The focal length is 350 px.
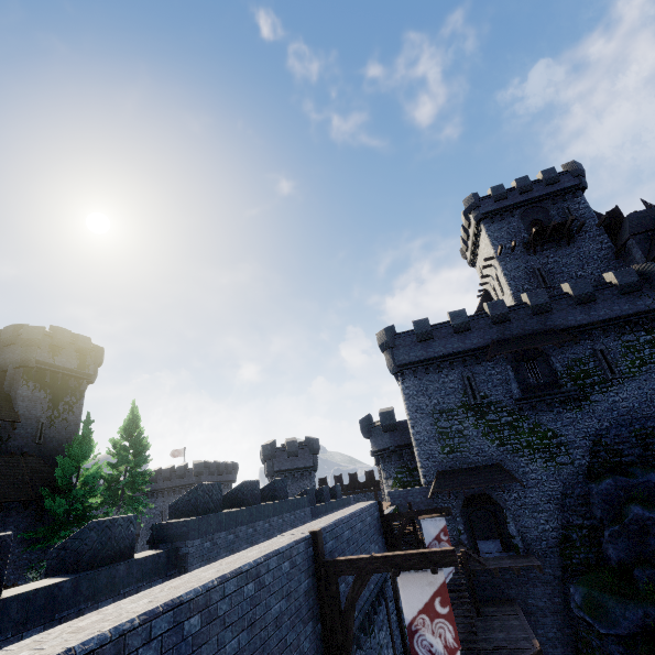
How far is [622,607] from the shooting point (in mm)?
17743

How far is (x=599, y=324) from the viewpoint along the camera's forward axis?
1048 inches

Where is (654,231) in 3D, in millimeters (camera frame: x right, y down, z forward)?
(27616, -8092, 30423)

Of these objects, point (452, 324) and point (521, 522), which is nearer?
point (521, 522)

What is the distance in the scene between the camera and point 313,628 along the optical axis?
7754 mm

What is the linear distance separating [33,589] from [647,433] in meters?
31.3

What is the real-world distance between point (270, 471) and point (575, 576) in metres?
29.1

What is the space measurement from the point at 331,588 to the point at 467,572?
56.9 ft

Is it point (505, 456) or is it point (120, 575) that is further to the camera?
point (505, 456)

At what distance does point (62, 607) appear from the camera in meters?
6.69

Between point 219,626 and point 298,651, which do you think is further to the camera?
point 298,651

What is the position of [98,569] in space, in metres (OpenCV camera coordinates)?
(-4.99, 5.27, 7.58)

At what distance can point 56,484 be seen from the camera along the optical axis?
2579 cm

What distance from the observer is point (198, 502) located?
454 inches

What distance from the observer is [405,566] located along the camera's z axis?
8.09 metres

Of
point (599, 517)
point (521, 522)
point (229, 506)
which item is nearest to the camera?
point (229, 506)

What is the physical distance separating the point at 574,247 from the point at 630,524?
82.2 feet

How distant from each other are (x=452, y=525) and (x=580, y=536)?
7489 millimetres

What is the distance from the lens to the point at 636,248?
101ft

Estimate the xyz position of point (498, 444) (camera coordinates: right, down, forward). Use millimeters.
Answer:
(12403, 8512, 26047)

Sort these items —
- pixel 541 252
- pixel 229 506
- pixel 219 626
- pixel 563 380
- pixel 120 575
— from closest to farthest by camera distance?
pixel 219 626, pixel 120 575, pixel 229 506, pixel 563 380, pixel 541 252

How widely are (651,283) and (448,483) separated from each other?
68.5 ft

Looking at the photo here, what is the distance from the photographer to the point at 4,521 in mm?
23398
